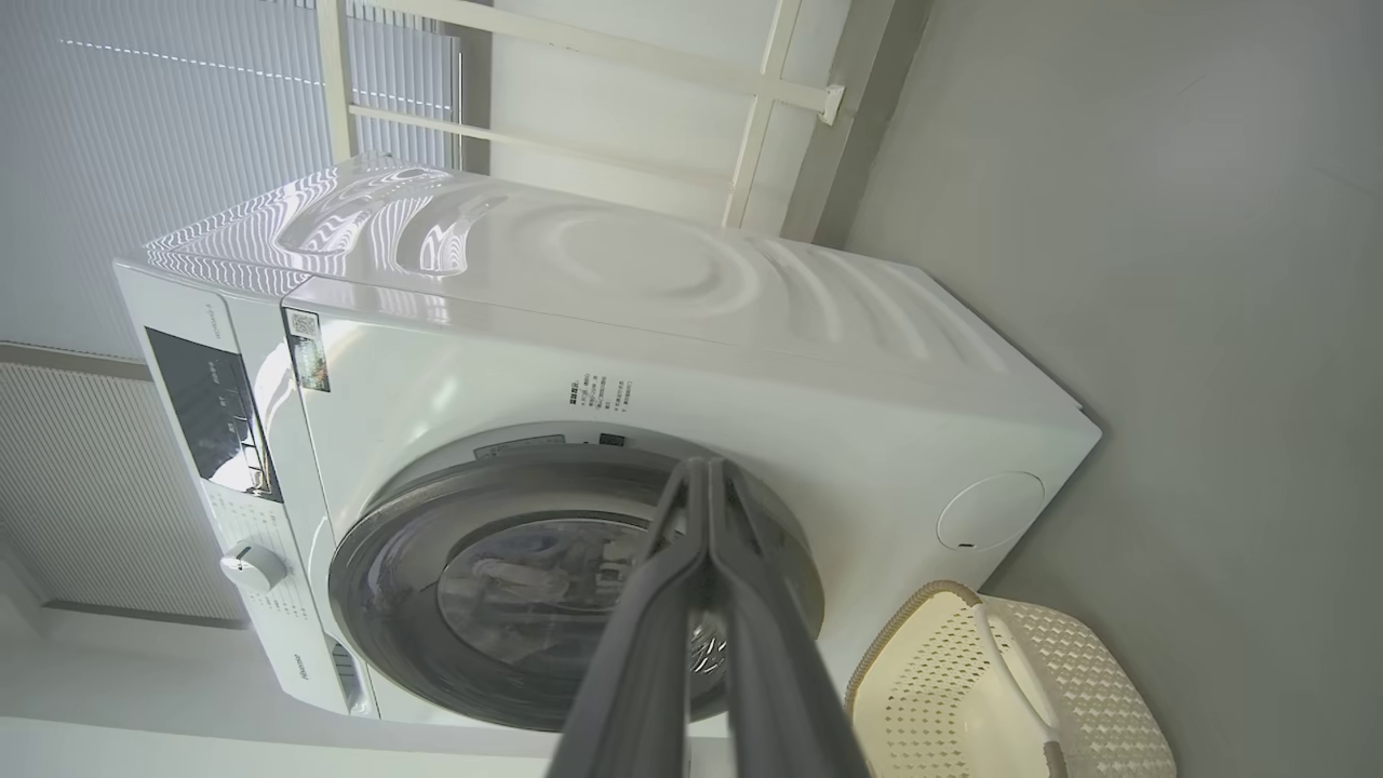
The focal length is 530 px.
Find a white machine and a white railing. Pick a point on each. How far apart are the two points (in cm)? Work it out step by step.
White machine: at (454, 344), depth: about 36.9 cm
White railing: at (761, 82), depth: about 100.8 cm
Offset in the image plane: about 63.3 cm
Depth offset = 100.8 - 36.9 = 63.9 cm
Total distance = sqrt(offset in the image plane^2 + depth offset^2) = sqrt(63.3^2 + 63.9^2) = 89.9 cm
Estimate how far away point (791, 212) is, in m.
1.165
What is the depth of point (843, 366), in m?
0.441
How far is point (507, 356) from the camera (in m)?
0.377
